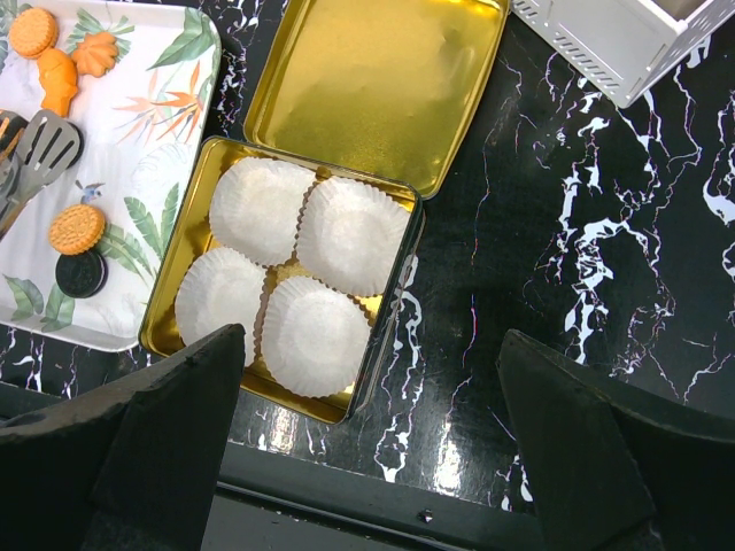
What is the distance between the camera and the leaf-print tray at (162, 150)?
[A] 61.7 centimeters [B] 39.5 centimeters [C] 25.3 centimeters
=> B
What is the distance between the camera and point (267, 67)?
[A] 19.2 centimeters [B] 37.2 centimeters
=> B
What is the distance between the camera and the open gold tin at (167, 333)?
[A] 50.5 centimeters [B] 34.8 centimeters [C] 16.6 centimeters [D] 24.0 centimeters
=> B
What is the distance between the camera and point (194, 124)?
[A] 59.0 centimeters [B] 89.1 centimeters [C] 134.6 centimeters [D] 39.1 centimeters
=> D
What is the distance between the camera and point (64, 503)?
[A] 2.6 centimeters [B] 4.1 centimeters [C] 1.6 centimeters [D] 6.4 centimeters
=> D
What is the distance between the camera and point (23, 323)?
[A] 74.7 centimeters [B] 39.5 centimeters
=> B
